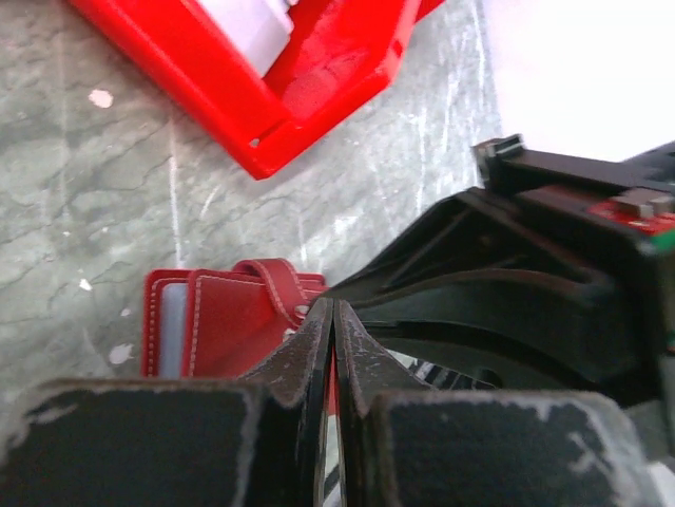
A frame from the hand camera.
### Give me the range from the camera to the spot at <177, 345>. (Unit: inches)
6.3 in.

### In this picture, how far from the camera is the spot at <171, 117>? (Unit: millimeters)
Roughly 172 mm.

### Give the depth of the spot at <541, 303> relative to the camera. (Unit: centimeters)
The camera is 9.5 cm from the spot at <541, 303>.

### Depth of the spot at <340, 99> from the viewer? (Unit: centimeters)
Its depth is about 15.7 cm.

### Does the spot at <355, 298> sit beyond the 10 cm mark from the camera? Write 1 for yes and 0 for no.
1

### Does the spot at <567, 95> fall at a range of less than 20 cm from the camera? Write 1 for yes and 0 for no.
0

